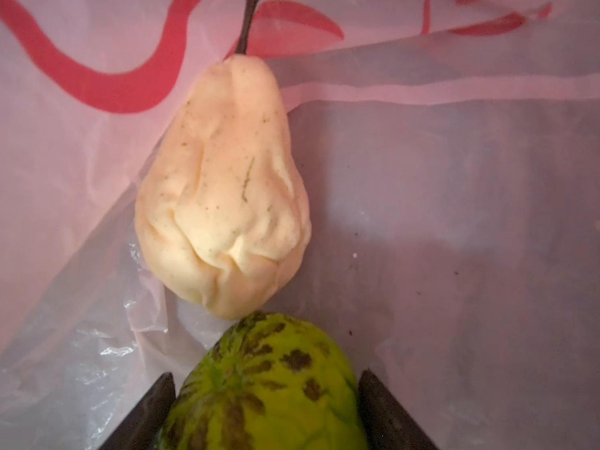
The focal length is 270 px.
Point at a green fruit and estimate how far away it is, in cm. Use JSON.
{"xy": [263, 421], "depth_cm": 6.6}
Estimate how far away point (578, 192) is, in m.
0.10
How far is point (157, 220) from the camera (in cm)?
9.0
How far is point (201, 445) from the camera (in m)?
0.07
